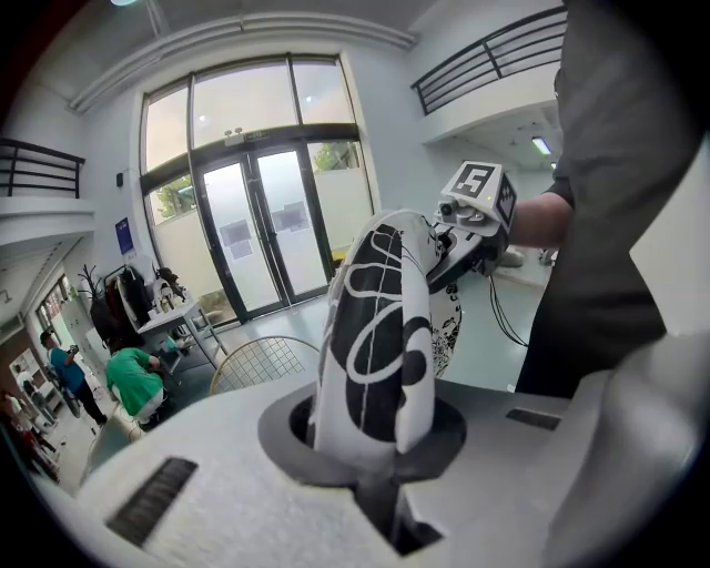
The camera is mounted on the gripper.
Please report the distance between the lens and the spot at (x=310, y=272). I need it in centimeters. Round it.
266 cm.
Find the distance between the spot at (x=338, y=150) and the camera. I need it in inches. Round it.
89 in.
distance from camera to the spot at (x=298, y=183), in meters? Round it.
2.21 m.
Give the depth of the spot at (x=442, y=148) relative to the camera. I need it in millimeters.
2543 mm.
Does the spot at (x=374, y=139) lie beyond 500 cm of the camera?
No.
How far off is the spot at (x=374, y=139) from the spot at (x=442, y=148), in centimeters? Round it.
153 cm.
